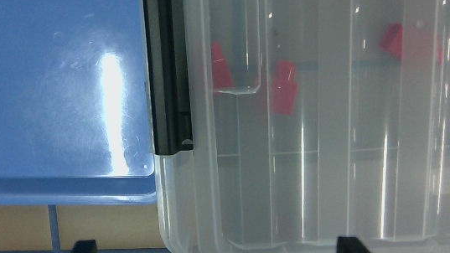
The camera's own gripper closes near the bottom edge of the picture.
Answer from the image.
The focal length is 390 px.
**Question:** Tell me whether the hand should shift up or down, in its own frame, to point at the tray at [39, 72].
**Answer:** up

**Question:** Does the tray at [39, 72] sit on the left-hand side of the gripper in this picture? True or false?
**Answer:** True

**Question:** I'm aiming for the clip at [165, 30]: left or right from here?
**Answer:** left

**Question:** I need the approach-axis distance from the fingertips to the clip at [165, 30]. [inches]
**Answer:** 4.8

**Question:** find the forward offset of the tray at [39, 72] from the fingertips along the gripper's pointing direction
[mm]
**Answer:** 302

